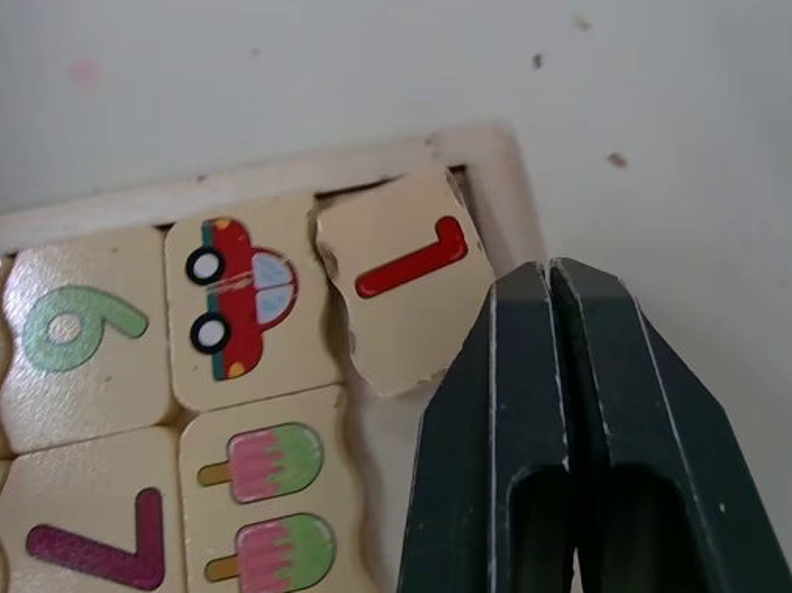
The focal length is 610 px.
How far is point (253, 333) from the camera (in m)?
0.105
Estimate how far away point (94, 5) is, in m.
0.128
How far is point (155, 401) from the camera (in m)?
0.102
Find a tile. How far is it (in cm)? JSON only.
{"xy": [86, 378], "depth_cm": 10.3}
